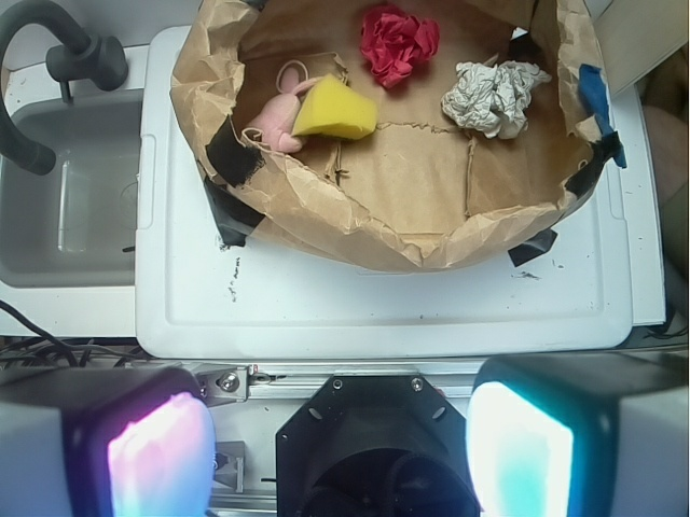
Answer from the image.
Prompt: The white table at (376,308) is how far from the camera?
Response: 0.282 metres.

Prompt: Please tell me the depth of the spot at pixel (425,289) as seen from the camera.
Response: 0.282 metres.

Prompt: How far away from the viewer does the spot at pixel (242,222) sit?
Response: 0.235 metres.

Prompt: What is the depth value of the spot at pixel (199,292)?
Response: 0.290 metres.

Prompt: What's the distance from my viewpoint to the spot at pixel (265,431)?
Response: 0.280 metres.

